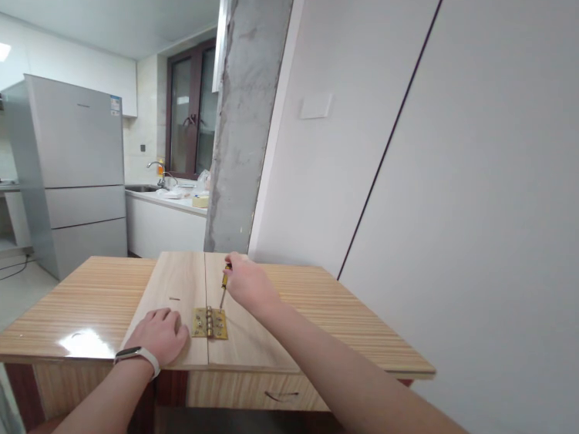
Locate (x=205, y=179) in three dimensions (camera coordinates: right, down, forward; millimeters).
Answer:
(-567, -353, 1606)

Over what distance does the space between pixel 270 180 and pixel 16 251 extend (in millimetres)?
2545

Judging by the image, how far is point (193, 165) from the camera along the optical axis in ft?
6.935

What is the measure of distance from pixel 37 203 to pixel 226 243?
1368mm

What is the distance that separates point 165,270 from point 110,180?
1217 millimetres

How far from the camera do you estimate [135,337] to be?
0.382m

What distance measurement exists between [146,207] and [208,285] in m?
1.256

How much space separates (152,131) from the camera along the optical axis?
210.4 centimetres

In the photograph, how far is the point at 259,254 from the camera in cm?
117.8

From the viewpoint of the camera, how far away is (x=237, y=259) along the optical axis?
44.5 centimetres

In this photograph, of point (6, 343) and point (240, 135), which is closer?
point (6, 343)

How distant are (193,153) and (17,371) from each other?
2.117 metres

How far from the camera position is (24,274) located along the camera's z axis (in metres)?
1.430

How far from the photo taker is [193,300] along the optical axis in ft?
1.884

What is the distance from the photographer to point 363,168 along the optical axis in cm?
88.9

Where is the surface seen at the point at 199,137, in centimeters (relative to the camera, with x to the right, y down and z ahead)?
(-76.8, -93.7, 201.5)

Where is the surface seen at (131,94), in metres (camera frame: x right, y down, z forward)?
(-1.480, -1.613, 2.014)

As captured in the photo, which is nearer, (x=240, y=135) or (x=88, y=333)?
(x=88, y=333)

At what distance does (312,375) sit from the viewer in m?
0.312

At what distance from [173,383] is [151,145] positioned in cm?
251.7
